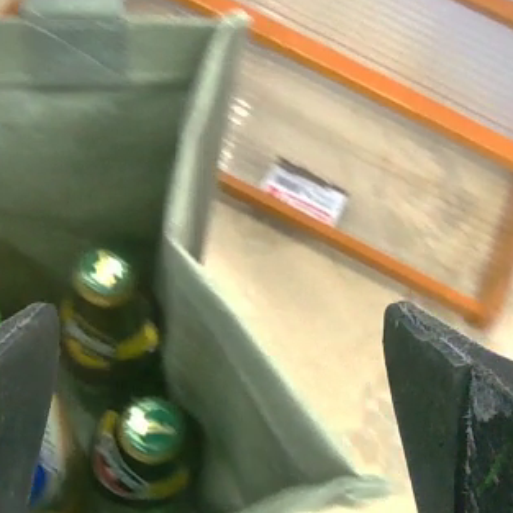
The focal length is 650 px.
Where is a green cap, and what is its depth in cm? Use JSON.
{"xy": [151, 433], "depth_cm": 29.1}
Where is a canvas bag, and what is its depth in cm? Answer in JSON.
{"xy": [77, 140], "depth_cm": 30.2}
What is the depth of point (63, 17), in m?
0.251
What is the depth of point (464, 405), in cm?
10.0
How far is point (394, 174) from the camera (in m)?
0.599
